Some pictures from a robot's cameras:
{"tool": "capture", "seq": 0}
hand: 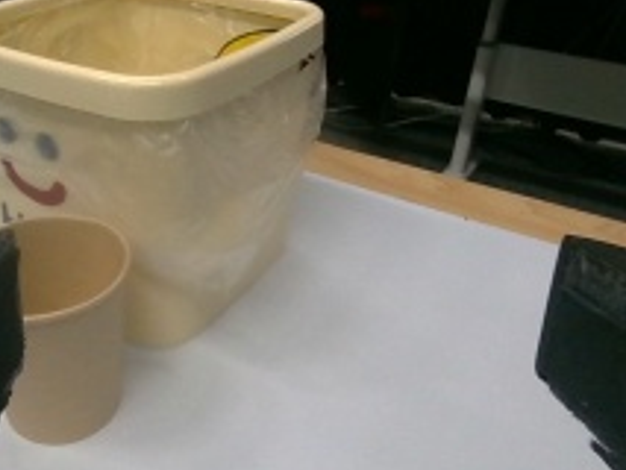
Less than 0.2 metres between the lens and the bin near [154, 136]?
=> no
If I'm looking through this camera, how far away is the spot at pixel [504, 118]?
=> Roughly 2.239 metres.
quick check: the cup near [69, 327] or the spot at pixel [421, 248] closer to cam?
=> The cup near [69, 327], I think.
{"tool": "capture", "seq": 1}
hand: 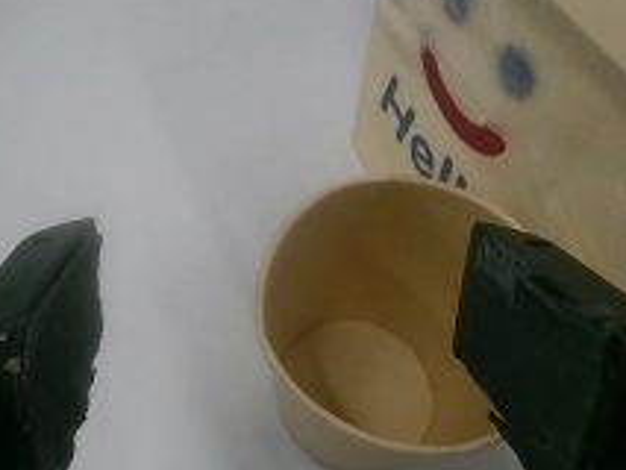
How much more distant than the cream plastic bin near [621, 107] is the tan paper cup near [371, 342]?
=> Just about 0.100 metres.
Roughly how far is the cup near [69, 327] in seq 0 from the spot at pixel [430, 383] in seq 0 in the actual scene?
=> Just about 0.186 metres.
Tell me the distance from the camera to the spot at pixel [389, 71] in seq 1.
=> It's about 0.224 metres away.
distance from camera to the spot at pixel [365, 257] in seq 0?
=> Roughly 0.423 metres.
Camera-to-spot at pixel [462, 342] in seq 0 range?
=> I'd estimate 0.362 metres.
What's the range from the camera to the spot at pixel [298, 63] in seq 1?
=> About 0.303 metres from the camera.
